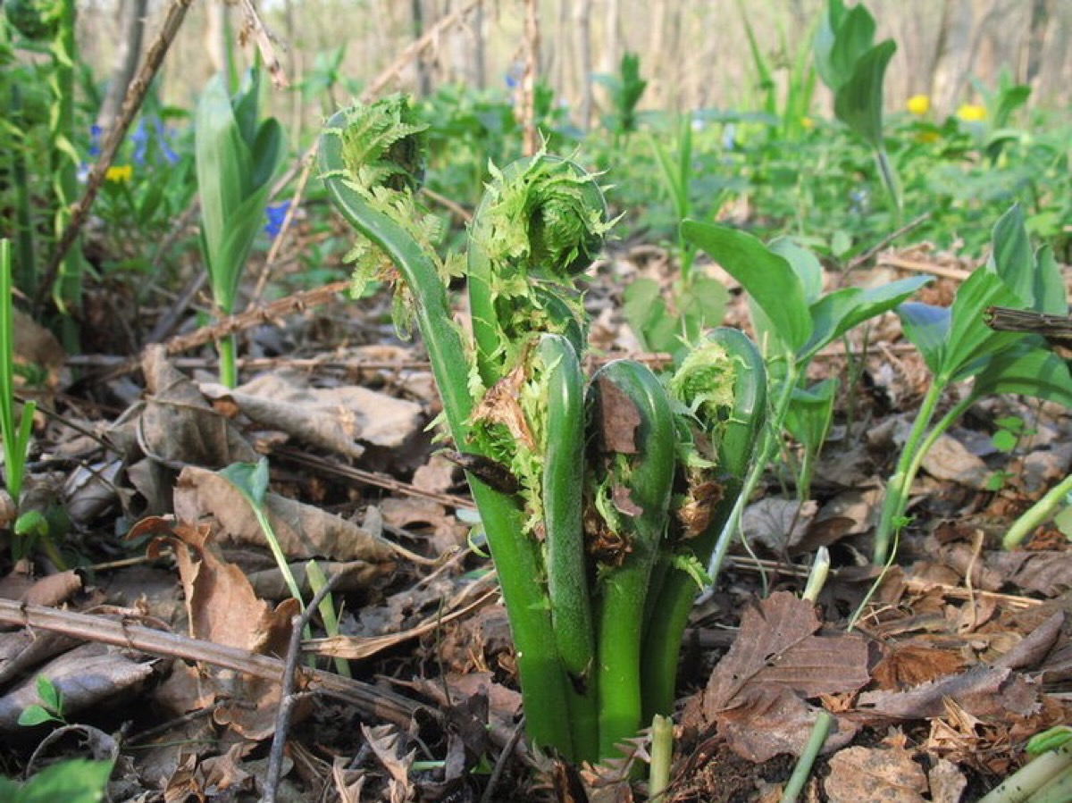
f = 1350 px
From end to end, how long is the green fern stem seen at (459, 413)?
0.213 m
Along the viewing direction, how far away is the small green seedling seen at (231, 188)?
0.657 m
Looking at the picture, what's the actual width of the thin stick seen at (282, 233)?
0.005 m
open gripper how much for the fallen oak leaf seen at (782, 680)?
0.051 m
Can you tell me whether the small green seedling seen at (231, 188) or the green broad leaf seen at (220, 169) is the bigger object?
The small green seedling
